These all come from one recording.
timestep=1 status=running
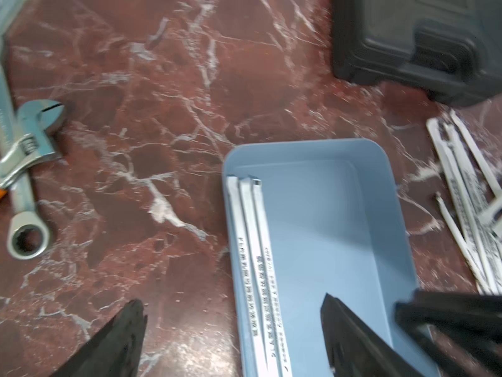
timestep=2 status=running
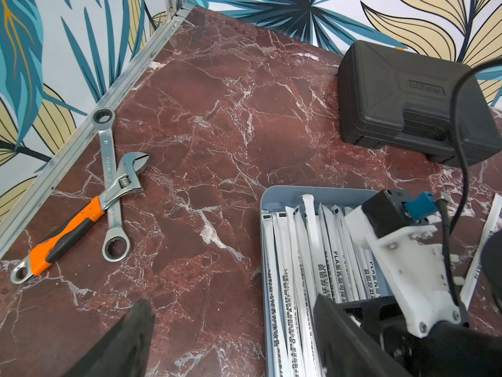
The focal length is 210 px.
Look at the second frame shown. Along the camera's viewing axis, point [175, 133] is 34.1 centimetres out.
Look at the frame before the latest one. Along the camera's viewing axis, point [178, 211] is 22.0 centimetres out.
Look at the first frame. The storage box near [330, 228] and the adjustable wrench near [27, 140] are 32.1 centimetres apart.
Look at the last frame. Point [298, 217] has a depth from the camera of 30.6 centimetres.
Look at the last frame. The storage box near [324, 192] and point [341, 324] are 24.3 centimetres apart.
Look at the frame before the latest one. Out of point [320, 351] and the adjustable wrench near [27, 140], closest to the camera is the adjustable wrench near [27, 140].
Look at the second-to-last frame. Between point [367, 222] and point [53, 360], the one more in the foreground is point [53, 360].
